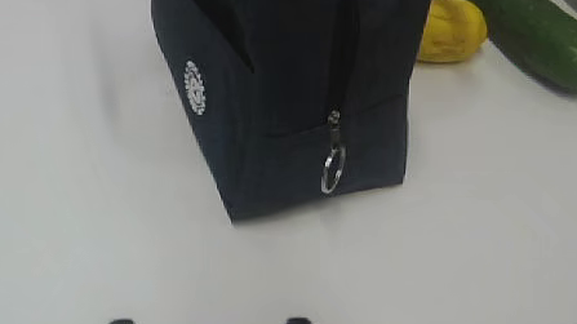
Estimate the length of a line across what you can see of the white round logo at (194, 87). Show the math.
Actual size ≈ 3.5 cm
Edges: (188, 61), (201, 113)
Size in pixels = √((201 − 188)² + (113 − 61)²) = 54 px
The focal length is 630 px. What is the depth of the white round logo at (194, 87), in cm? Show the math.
Depth = focal length × actual size / size in pixels = 630 × 3.5 / 54 = 40.8 cm
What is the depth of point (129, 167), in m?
0.454
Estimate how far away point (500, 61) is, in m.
0.481
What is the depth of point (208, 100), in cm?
38.8
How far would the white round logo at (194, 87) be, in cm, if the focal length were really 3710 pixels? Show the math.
Depth = focal length × actual size / size in pixels = 3710 × 3.5 / 54 = 240.5 cm
